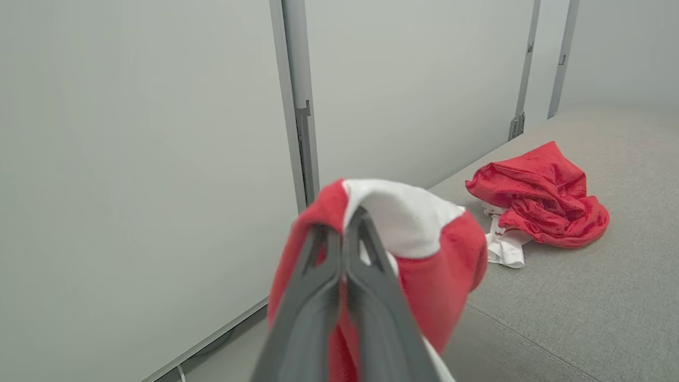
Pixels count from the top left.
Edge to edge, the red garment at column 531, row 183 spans 15.5 centimeters.
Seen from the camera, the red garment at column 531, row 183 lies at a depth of 51.7 centimeters.
